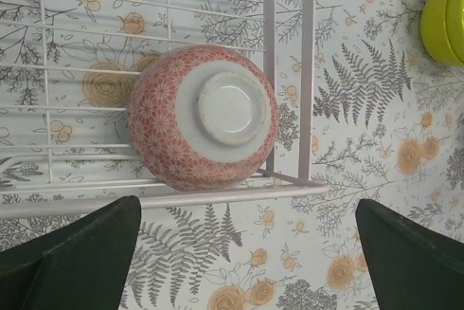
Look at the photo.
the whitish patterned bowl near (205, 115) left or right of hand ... left
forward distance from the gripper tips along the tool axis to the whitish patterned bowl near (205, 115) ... 3 in
